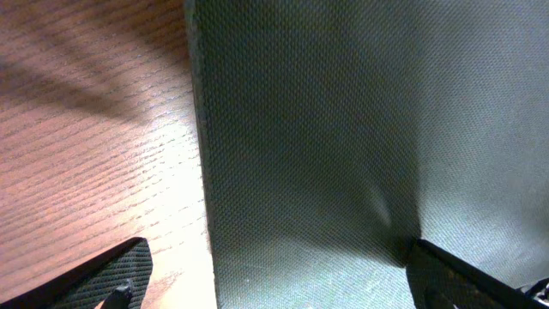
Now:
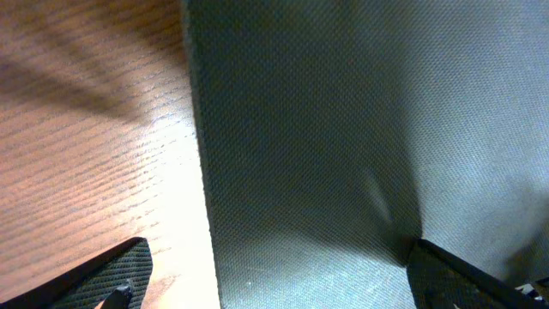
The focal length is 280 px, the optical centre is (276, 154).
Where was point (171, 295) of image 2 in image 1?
[172, 294]
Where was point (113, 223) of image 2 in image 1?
[113, 223]
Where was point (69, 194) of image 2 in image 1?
[69, 194]
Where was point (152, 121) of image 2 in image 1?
[150, 120]
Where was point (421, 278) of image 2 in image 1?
on the gripper
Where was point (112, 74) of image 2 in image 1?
[109, 73]
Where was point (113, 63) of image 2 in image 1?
[110, 63]
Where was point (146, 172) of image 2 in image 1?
[145, 171]
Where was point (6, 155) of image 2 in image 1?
[4, 156]
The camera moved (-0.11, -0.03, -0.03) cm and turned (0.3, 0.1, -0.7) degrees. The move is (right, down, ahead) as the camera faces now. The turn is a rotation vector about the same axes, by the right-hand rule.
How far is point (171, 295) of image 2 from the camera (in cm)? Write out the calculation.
Match in image 1: (172, 294)
Lens distortion: small
With the camera's turn undone = (172, 294) rotated by (-0.3, -0.1, 0.7) degrees = (169, 295)
Shift in x = 169 − 171 = -2 px, too small to triangulate
Estimated depth ≈ 18.5 cm
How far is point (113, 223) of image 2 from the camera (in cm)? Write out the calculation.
Match in image 1: (113, 223)
Lens distortion: small
With the camera's turn undone = (113, 223) rotated by (-0.3, -0.1, 0.7) degrees = (111, 223)
Shift in x = 111 − 113 = -2 px, too small to triangulate
Estimated depth ≈ 15.1 cm
